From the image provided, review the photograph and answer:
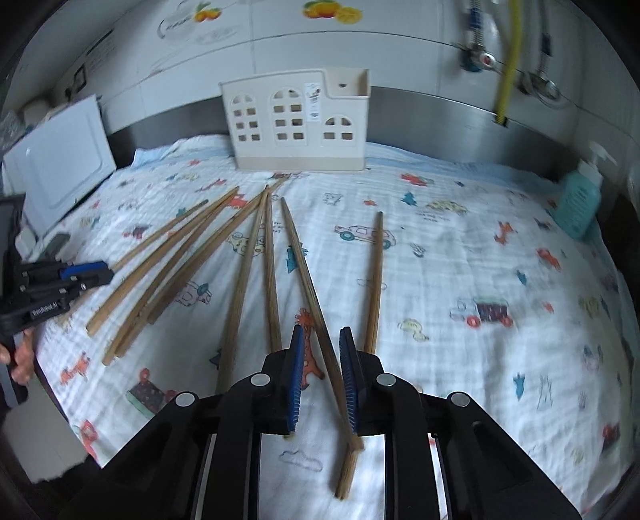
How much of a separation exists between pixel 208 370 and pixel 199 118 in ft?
1.660

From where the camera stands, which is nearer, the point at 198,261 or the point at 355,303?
the point at 355,303

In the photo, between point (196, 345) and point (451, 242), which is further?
point (451, 242)

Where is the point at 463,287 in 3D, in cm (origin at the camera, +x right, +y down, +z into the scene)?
(11.5, 1.2, 17.3)

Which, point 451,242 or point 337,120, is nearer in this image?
point 451,242

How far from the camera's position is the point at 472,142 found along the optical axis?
0.329 meters

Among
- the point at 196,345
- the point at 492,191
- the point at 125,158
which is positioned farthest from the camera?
the point at 125,158

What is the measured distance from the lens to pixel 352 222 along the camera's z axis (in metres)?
0.233

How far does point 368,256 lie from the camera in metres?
0.201

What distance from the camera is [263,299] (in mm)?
173

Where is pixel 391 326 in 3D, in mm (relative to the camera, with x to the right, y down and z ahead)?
(47, 36, 155)

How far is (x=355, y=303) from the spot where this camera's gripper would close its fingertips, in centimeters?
4.9

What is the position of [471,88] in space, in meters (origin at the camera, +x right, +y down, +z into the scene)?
(0.265, -0.320, 0.275)

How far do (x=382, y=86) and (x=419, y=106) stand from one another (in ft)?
0.238

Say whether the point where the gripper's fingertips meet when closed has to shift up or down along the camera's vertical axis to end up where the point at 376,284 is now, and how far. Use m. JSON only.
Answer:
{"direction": "up", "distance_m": 0.027}

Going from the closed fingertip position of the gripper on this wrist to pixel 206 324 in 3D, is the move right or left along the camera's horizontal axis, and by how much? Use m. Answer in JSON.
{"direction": "left", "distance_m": 0.081}

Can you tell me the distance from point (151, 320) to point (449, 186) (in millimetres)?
372

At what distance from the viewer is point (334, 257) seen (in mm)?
201

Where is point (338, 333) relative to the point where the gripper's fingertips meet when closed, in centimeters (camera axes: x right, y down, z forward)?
(1.1, 0.2, 2.4)

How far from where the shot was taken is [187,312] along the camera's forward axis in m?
0.166

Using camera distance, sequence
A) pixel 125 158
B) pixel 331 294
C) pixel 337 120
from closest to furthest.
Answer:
pixel 331 294 < pixel 337 120 < pixel 125 158

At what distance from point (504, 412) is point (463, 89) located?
1.523ft

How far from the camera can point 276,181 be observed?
0.301m

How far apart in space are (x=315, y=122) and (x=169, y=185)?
24.9 centimetres

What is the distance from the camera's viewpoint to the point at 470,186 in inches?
11.55

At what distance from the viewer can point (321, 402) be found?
0.404 ft

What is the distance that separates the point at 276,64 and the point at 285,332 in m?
0.453
